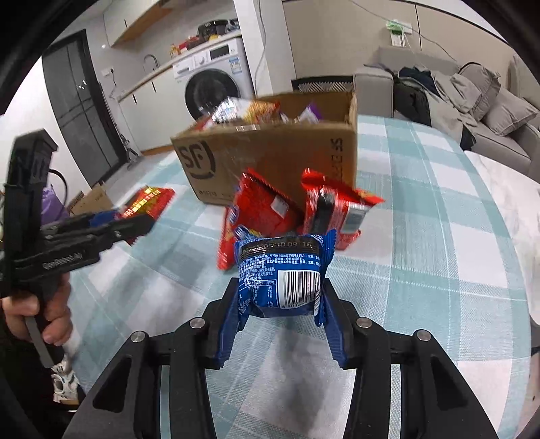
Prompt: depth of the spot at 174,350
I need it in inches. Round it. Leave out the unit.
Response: 2

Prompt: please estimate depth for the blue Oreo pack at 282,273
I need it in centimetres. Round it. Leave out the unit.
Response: 10

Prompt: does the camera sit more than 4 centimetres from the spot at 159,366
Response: Yes

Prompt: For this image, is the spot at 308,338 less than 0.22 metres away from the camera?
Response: Yes

